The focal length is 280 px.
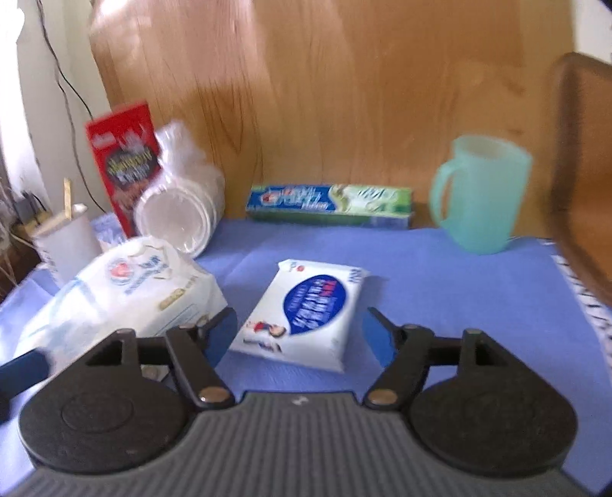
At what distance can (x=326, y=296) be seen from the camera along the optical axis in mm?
191

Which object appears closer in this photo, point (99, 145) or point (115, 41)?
point (99, 145)

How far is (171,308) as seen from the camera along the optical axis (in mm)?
162

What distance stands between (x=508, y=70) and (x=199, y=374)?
0.372 metres

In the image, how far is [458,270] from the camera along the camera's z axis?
0.686 ft

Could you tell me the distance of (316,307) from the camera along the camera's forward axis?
18.3 cm

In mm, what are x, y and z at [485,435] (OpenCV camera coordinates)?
(36, 37, 37)

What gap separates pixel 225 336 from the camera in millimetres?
111

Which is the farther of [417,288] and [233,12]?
[233,12]

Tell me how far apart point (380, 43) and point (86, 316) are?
1.177 feet

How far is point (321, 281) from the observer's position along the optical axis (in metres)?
0.206

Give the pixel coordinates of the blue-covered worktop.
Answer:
(439,275)

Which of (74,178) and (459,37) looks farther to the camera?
(74,178)

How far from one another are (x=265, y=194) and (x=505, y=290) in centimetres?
27.4

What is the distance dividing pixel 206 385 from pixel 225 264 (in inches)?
8.37

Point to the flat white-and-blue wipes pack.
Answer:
[306,310]

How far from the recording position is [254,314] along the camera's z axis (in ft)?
0.608

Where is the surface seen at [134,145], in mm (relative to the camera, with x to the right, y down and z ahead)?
(-199, -123, 290)

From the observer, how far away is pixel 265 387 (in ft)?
0.489
